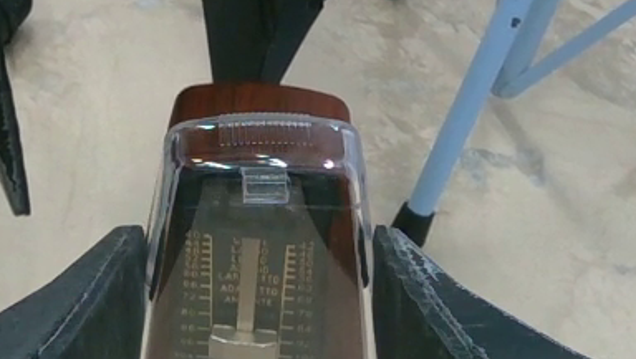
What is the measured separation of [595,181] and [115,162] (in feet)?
0.934

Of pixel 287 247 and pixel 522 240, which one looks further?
pixel 522 240

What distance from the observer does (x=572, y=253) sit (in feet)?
1.327

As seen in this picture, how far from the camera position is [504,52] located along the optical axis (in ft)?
1.090

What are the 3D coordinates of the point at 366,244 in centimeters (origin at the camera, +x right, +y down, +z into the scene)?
(0.9, 1.2, 14.0)

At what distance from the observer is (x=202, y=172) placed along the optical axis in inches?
5.14

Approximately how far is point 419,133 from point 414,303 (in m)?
0.353

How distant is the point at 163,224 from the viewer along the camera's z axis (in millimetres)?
134

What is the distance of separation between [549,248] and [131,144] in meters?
0.240

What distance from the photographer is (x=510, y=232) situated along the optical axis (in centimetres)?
40.8

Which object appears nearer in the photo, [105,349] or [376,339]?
[105,349]

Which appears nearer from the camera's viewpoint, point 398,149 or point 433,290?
point 433,290

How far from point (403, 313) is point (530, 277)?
0.297m

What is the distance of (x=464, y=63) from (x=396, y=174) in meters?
0.125

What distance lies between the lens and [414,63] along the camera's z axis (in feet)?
1.633

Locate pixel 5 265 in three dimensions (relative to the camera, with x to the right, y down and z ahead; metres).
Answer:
(-0.153, 0.042, 0.343)

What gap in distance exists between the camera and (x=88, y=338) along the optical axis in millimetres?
91

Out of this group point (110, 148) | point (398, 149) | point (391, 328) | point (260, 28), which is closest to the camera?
point (391, 328)

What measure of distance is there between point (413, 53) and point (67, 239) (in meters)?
0.268

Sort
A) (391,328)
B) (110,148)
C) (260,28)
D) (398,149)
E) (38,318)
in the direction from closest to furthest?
(38,318)
(391,328)
(260,28)
(110,148)
(398,149)

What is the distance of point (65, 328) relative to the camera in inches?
3.50

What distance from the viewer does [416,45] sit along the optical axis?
1.680ft

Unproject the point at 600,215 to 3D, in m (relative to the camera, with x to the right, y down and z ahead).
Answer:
(0.162, 0.021, 0.428)
